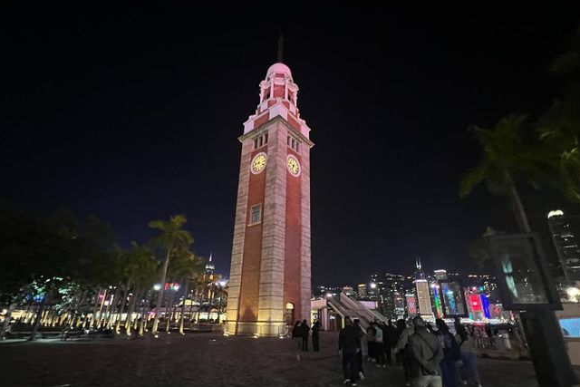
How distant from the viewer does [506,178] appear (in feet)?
46.1

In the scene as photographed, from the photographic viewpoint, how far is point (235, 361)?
40.8 ft

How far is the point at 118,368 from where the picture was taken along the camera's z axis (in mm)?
10198

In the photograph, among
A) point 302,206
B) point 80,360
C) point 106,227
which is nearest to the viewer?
point 80,360

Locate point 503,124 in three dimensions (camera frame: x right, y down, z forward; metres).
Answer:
(10.32, -3.34, 14.46)

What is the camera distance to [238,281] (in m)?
29.9

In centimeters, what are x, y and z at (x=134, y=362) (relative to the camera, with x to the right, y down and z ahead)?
(-581, 633, 1149)

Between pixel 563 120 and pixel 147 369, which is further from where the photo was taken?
pixel 147 369

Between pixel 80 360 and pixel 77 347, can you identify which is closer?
pixel 80 360

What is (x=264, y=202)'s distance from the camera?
31.1 m

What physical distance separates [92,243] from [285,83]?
1154 inches

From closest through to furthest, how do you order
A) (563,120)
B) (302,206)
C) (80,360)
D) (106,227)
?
(563,120) < (80,360) < (302,206) < (106,227)

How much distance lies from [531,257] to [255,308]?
24047 mm

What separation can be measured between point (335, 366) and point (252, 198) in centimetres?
2266

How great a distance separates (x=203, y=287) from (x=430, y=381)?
6617 centimetres

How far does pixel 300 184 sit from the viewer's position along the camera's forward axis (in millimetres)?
34914

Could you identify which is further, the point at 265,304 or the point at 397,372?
the point at 265,304

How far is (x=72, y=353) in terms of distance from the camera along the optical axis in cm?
1408

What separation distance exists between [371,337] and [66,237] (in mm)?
18031

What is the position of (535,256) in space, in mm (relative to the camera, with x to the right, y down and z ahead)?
(6039, 1537, 7392)

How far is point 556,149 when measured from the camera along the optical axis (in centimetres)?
1203

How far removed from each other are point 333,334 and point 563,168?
28.4 m

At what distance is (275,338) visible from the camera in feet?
82.3
